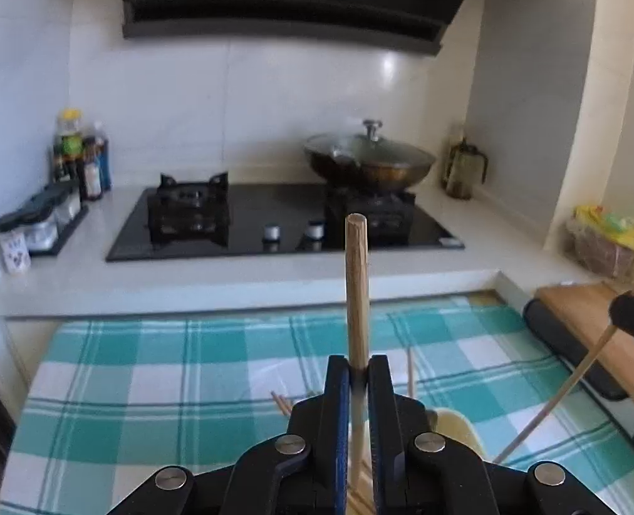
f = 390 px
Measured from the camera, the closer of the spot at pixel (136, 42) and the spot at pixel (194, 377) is the spot at pixel (194, 377).
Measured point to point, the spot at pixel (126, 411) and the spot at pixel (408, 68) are 113.9cm apart.
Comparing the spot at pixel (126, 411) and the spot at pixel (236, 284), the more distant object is the spot at pixel (236, 284).
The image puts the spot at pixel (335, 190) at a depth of 94.9cm.
